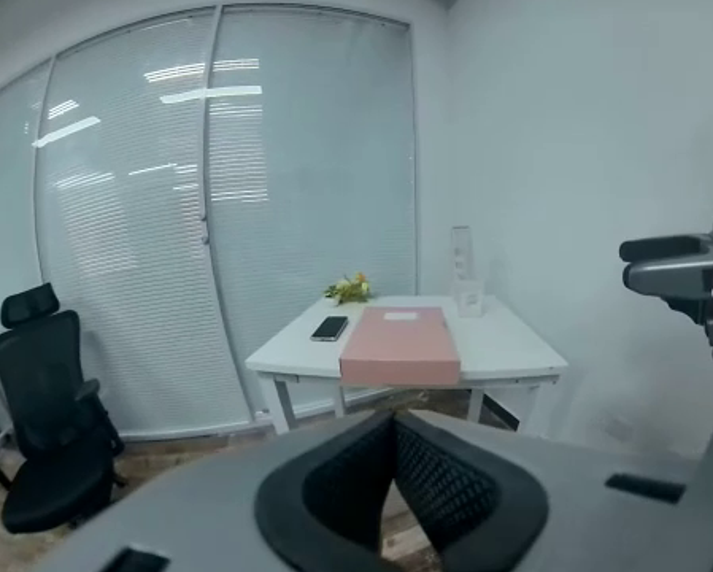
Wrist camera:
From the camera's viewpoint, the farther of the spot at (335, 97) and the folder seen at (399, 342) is the spot at (335, 97).
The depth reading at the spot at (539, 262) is 84 cm.
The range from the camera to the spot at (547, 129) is 70 cm.
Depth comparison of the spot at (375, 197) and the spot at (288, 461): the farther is the spot at (375, 197).
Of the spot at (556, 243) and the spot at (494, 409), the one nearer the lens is the spot at (556, 243).
